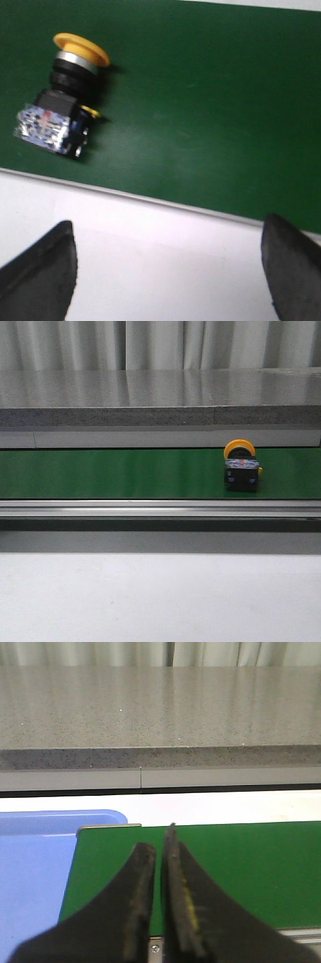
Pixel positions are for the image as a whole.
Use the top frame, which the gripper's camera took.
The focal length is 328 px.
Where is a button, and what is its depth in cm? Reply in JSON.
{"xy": [61, 114], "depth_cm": 21.5}
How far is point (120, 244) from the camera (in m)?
0.289
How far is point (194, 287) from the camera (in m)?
0.272
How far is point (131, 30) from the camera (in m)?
0.253
